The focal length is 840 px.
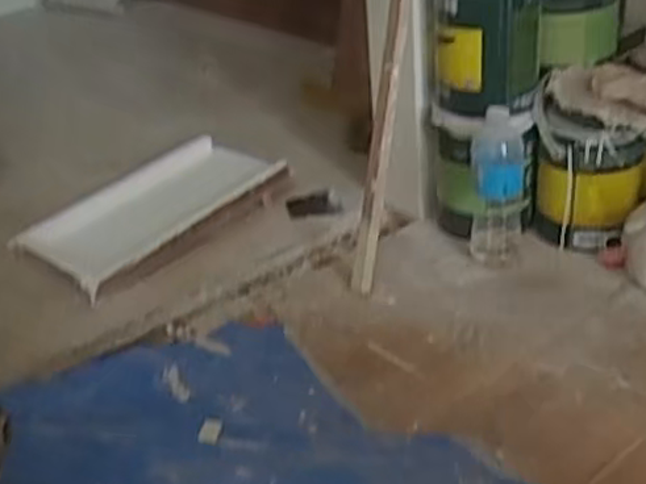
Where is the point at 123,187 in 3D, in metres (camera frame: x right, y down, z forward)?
(-0.356, -0.097, 1.512)

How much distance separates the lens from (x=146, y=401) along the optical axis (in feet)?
3.613

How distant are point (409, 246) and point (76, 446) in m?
0.621

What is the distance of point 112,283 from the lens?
132.5 centimetres

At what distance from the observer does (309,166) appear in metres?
1.589

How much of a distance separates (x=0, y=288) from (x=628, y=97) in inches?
40.51

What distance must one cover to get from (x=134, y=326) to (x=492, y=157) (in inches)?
23.41

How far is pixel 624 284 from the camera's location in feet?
3.988

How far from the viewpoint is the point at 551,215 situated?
1.320 metres

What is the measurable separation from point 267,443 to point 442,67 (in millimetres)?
616

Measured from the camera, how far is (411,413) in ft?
3.361

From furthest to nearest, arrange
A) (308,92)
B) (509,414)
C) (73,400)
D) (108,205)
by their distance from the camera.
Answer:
(308,92) > (108,205) > (73,400) > (509,414)

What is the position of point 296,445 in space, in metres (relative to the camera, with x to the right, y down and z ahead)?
(-0.031, 0.240, 0.997)

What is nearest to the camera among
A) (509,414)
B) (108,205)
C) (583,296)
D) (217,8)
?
(509,414)

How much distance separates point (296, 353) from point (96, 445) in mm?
286

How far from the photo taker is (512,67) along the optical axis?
124.0 centimetres

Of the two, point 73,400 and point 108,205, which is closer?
point 73,400

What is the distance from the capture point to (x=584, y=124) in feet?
3.966

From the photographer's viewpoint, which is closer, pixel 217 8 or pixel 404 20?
pixel 404 20

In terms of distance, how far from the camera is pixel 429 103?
132.9 centimetres

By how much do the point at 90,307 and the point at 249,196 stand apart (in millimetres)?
350

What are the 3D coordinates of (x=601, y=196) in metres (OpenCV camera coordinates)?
(0.427, -0.069, 1.282)

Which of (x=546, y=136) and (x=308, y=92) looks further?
(x=308, y=92)
